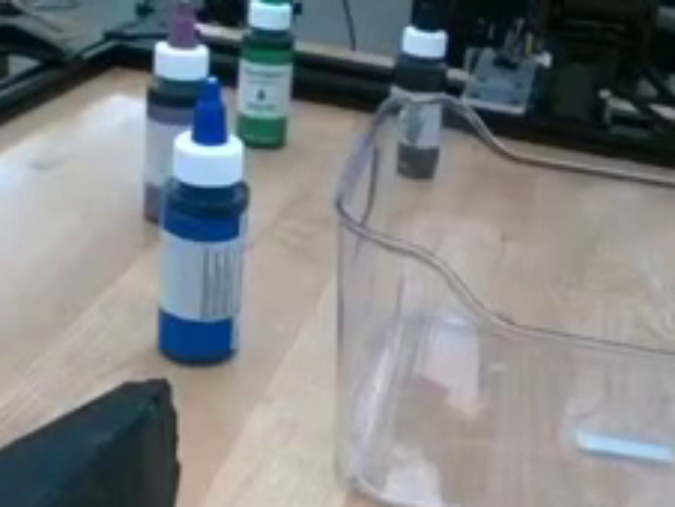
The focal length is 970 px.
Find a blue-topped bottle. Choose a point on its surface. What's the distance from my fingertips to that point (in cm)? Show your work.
Where the fingertips would meet: pixel (494, 395), depth ≈ 11.0 cm
Blue-topped bottle: pixel (201, 240), depth ≈ 37.6 cm
Ahead = object depth - fingertip depth = 37.6 - 11.0 = 26.6 cm
Right of the fingertips ≈ -8.9 cm
Down from the fingertips ≈ -1.4 cm
Straight-line distance = √(ahead² + right² + down²) = √(26.6² + (-8.9)² + (-1.4)²) = 28.1 cm
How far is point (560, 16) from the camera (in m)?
0.697
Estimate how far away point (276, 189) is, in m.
0.586
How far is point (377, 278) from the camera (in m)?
0.319
